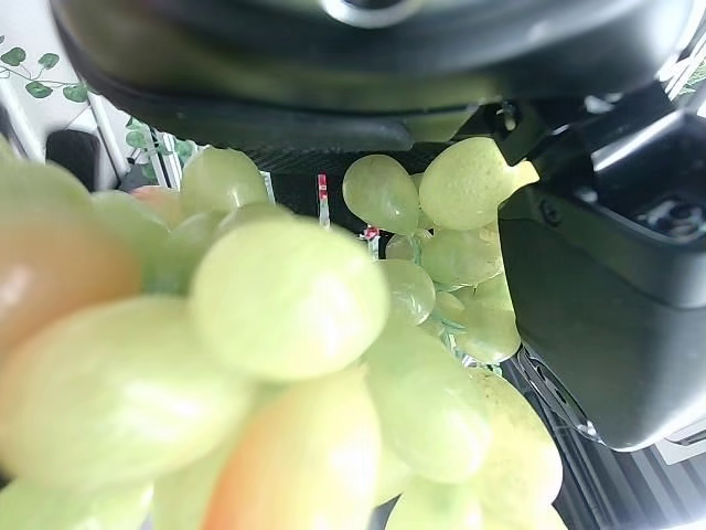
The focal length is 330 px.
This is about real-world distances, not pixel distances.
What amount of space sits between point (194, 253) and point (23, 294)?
0.093 feet

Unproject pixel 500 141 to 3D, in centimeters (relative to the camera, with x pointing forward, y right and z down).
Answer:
(6.5, 2.5, -2.6)

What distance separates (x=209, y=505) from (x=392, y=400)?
39 millimetres

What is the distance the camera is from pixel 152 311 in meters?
0.063

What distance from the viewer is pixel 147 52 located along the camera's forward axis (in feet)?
0.161

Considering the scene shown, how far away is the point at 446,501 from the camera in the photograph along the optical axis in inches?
3.07

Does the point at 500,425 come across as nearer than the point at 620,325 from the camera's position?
No

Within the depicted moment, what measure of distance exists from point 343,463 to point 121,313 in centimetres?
5.0

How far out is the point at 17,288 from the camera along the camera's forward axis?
2.20 inches

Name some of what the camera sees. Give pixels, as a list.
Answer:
- green grapes (287, 299)

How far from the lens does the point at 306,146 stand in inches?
2.51

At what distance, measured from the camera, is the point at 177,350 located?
0.059m

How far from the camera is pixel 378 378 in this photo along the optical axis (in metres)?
0.068

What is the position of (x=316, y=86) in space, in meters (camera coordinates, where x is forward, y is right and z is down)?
(0.052, -0.008, -0.030)

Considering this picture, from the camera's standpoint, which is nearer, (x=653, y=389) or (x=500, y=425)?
(x=653, y=389)

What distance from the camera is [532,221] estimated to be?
0.067 metres

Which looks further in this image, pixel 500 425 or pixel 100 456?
pixel 500 425
